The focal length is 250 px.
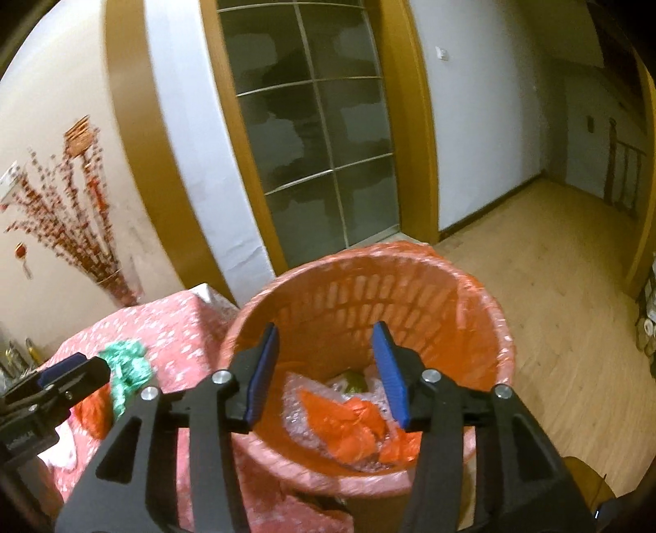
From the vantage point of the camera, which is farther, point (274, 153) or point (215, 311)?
point (274, 153)

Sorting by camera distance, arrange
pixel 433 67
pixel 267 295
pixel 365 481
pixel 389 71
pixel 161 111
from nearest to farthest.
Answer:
pixel 365 481 → pixel 267 295 → pixel 161 111 → pixel 433 67 → pixel 389 71

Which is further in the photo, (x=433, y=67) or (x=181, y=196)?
(x=433, y=67)

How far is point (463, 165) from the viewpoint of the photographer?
1.41 metres

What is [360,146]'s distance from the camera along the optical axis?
4.358 ft

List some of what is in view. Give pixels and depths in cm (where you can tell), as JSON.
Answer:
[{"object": "orange basket bin", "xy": [484, 328], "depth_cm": 20.7}, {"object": "glass sliding door", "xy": [312, 135]}]

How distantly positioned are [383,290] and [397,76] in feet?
4.47

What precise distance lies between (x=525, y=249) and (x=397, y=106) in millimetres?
1238

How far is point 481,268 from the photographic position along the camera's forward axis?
50.05 inches

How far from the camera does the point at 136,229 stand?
0.70 m

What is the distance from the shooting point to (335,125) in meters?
1.20

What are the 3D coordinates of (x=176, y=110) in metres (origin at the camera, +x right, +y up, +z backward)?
(-0.498, 0.524, -0.604)

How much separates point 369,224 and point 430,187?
471 millimetres

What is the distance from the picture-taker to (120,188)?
615 millimetres

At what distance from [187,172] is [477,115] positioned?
1792mm

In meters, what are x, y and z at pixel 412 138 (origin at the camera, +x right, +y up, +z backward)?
(0.492, 0.742, -1.249)

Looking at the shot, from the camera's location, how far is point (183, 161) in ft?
2.29

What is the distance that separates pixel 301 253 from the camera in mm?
1448
